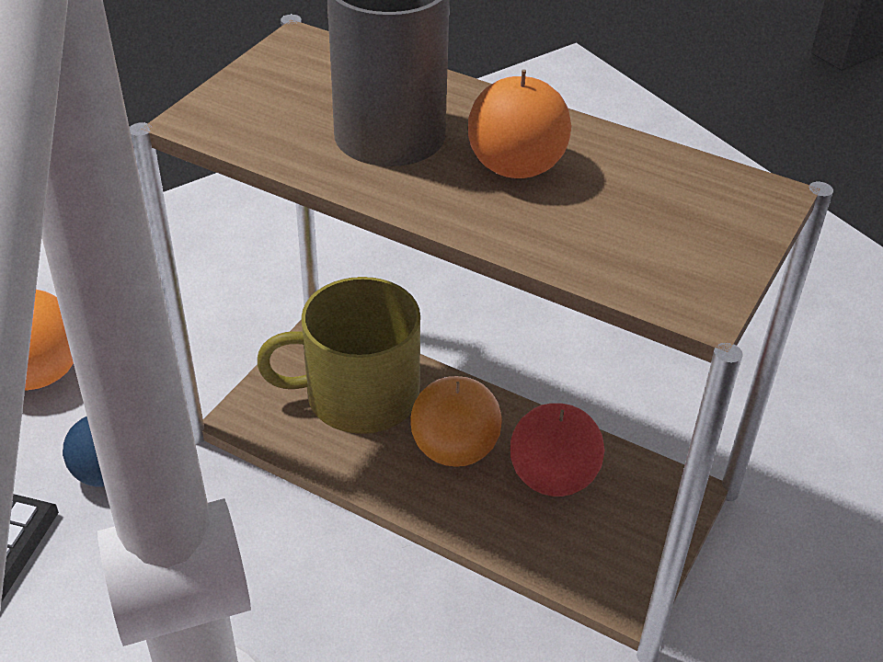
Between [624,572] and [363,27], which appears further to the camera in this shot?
[624,572]

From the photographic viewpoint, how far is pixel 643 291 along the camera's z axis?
2.055ft

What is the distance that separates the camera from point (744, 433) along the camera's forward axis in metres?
0.840

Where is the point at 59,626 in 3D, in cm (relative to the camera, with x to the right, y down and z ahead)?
(-26.1, 20.2, 80.0)

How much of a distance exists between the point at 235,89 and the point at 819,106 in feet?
8.420

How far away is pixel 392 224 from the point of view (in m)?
0.664

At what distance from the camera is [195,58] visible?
313.9 centimetres

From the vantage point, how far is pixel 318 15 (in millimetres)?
3323

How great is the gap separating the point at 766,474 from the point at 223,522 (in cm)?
46.9

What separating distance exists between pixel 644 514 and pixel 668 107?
57.7 cm

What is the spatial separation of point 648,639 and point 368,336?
0.342m

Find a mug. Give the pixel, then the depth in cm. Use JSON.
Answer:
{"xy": [355, 330], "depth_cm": 96.0}

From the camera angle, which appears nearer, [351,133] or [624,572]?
[351,133]

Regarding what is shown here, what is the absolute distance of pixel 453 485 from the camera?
2.892 feet

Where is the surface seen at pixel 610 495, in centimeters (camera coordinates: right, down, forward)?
(12.7, 12.3, 87.8)

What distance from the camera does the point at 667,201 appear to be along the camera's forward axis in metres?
0.685

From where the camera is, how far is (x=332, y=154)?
0.712 m

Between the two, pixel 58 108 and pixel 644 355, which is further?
pixel 644 355
